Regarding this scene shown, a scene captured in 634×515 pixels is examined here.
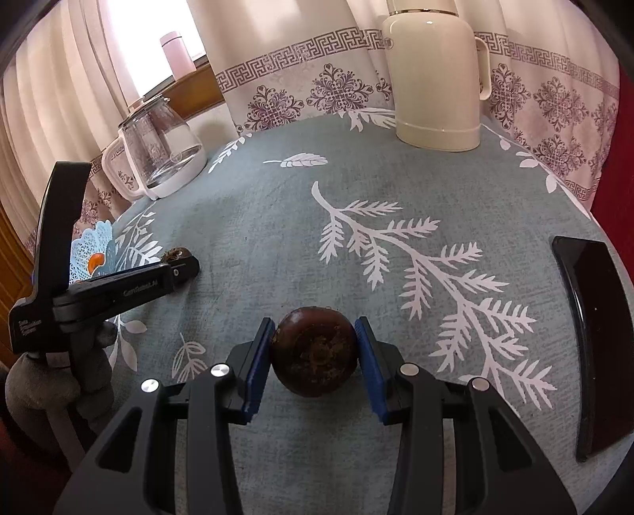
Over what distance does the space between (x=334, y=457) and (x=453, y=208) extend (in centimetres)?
19.8

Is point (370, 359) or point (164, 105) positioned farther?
point (164, 105)

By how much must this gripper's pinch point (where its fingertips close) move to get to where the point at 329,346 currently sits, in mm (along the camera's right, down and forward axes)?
(5, 1, -27)

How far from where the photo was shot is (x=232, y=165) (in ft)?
1.22

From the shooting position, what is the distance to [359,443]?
0.09 meters

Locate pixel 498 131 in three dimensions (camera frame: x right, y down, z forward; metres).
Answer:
(0.287, -0.203, 0.260)

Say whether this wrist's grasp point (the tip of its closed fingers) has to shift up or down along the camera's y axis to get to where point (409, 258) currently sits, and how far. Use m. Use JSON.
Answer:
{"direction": "up", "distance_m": 0.039}

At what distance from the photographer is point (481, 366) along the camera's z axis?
3.88 inches

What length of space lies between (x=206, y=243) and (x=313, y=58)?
44.4 centimetres

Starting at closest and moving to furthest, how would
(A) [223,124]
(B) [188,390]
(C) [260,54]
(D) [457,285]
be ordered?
(B) [188,390]
(D) [457,285]
(C) [260,54]
(A) [223,124]

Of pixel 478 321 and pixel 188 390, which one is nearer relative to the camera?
pixel 188 390

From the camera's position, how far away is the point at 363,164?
0.837 feet

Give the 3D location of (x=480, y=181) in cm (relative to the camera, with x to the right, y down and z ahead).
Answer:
(16.6, -8.0, 19.4)

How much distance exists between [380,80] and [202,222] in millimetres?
445

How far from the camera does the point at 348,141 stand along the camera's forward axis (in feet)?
1.03

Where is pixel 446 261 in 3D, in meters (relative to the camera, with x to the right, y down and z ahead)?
(0.089, 0.000, 0.149)

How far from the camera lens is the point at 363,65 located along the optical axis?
36.4 centimetres

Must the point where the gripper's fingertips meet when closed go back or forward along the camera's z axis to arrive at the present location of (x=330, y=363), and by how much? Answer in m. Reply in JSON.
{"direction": "back", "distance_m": 0.029}

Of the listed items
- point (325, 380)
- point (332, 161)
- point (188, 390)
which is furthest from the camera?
point (332, 161)

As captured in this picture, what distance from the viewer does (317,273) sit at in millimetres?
172

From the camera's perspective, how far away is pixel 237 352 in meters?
0.09

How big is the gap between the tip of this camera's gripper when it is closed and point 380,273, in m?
0.06

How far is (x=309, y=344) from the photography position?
0.332ft

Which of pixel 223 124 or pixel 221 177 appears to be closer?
pixel 221 177

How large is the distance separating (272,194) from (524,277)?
0.25 metres

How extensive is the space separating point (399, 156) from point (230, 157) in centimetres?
30.7

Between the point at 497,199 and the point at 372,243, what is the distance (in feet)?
0.43
